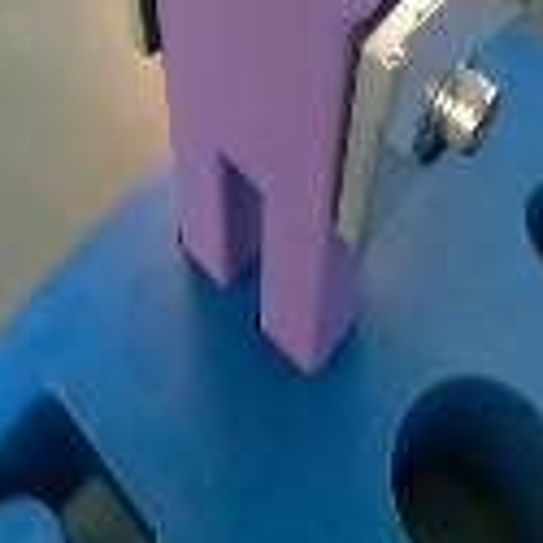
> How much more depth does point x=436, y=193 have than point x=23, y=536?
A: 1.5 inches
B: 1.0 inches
A
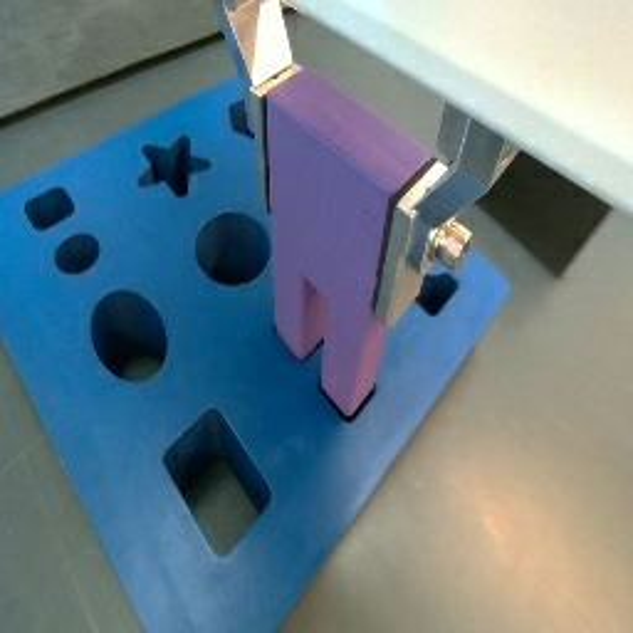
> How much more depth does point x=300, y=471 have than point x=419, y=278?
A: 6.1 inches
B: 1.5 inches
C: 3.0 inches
B
